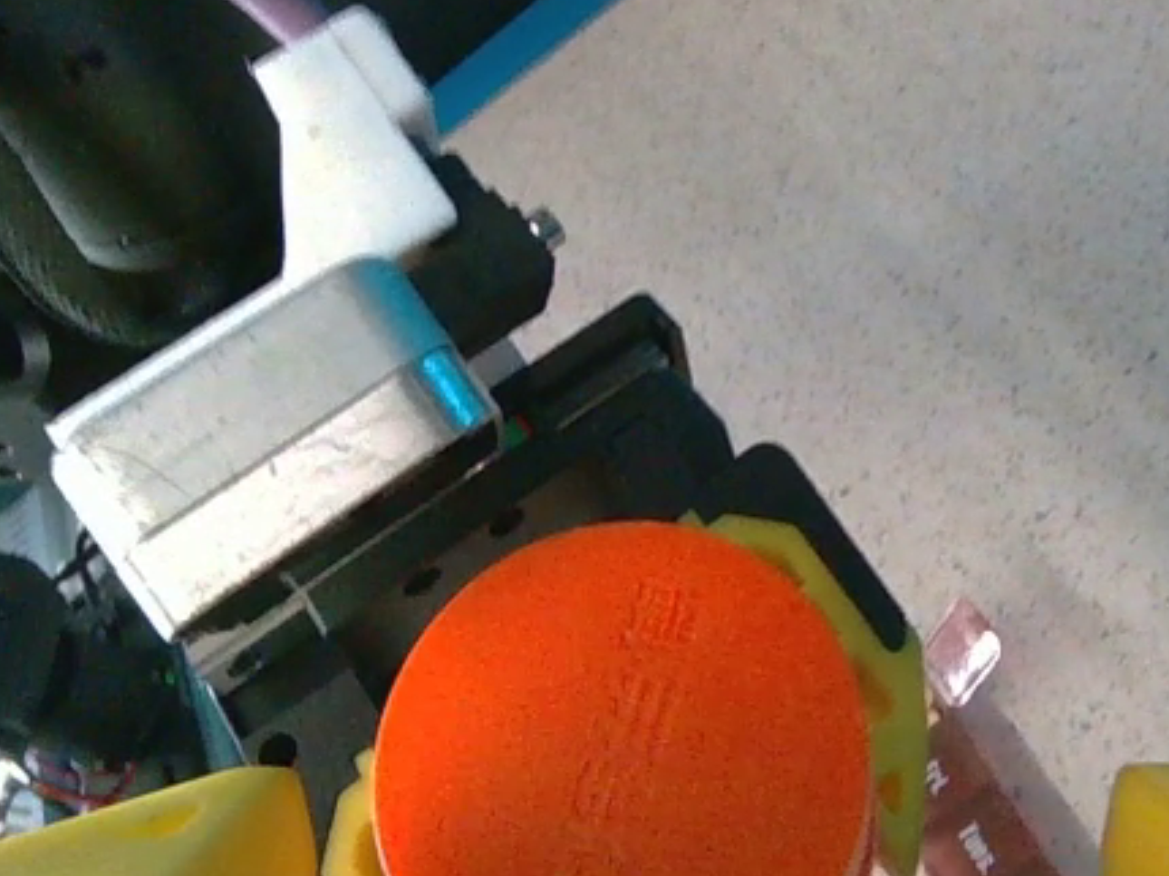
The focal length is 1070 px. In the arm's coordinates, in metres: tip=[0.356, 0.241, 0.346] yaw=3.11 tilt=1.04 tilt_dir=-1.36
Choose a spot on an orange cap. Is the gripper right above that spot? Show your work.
Orange cap: at (621, 773)
Spot straight below the gripper: (730, 831)
Offset right in the image ≈ -0.010 m
Offset up in the image ≈ 0.006 m
Image right, in the arm's axes = (cos(yaw), sin(yaw)) = (cos(3.11), sin(3.11)) = (-1.000, 0.032)
Image up, in the arm's axes = (-sin(yaw), cos(yaw)) = (-0.032, -1.000)
Move = offset right * image right + offset up * image up = -0.010 * (-1.000, 0.032) + 0.006 * (-0.032, -1.000) = (0.010, -0.006) m
Target = tip + move = (0.356, 0.241) + (0.010, -0.006) = (0.366, 0.235) m
Length of the move = sqrt(0.010^2 + (-0.006)^2) = 0.012 m
Lined up (within 0.02 m)? 0.012 < 0.02, so yes
